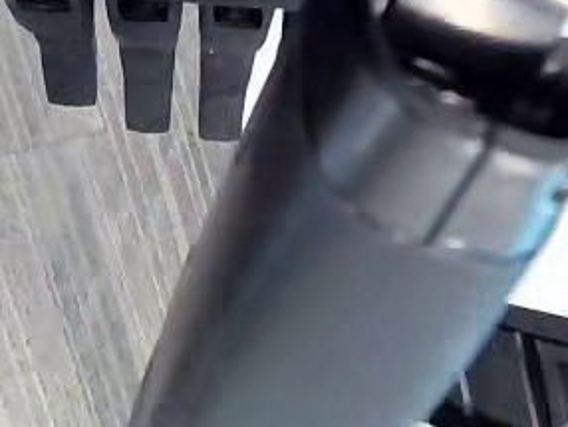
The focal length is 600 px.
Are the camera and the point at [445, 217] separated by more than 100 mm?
No.
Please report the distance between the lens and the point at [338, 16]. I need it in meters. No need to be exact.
0.05 m.
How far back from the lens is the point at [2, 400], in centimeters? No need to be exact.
64 cm.
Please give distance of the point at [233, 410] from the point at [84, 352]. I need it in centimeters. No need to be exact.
65 cm.
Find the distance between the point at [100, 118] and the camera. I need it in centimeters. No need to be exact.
65 cm.
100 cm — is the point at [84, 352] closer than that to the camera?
Yes.
